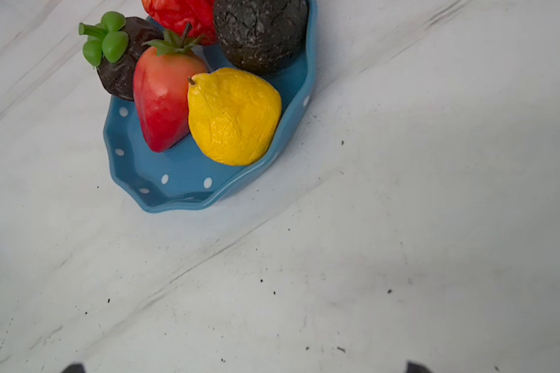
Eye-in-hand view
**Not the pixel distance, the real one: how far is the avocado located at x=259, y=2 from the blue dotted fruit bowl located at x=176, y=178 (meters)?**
0.132 m

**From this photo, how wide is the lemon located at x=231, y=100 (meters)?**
0.053 m

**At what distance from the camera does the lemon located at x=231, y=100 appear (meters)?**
0.223 m

